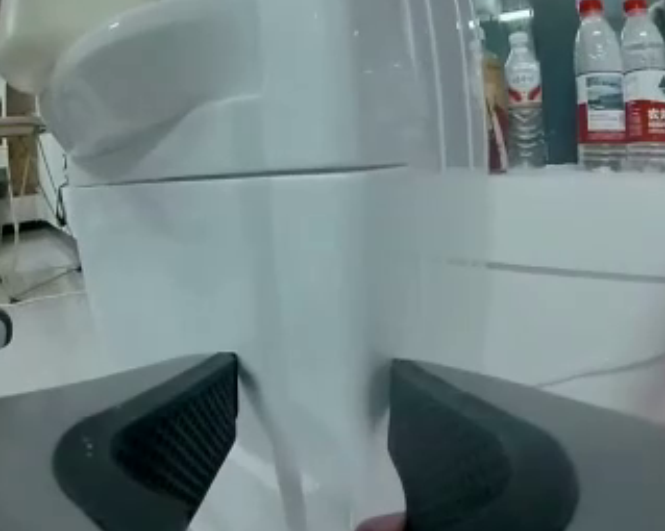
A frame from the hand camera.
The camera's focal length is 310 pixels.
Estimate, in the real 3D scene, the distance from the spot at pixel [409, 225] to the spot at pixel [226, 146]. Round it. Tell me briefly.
About 0.07 m apart.

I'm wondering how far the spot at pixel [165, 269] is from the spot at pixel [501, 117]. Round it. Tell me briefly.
About 0.38 m, straight-line.

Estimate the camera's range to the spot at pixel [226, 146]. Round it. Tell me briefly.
Estimated at 0.09 m.

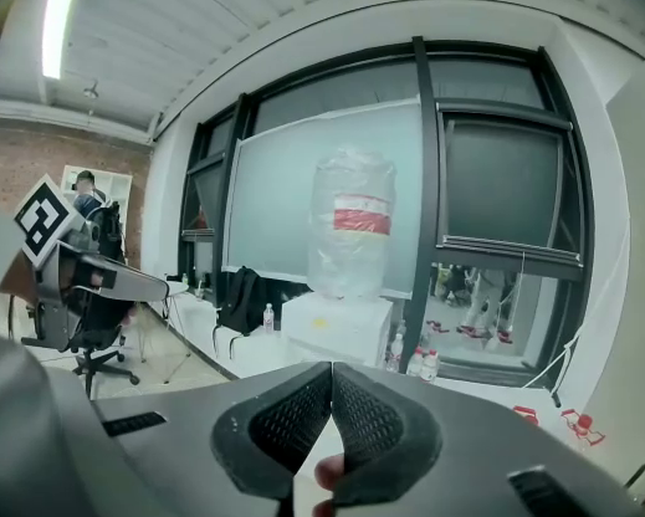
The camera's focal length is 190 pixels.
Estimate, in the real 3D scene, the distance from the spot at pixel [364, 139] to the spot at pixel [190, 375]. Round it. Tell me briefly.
About 2.06 m apart.

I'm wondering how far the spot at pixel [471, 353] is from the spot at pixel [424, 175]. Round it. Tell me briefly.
About 1.03 m, straight-line.

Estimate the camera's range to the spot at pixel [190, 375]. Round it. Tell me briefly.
Estimated at 1.12 m.

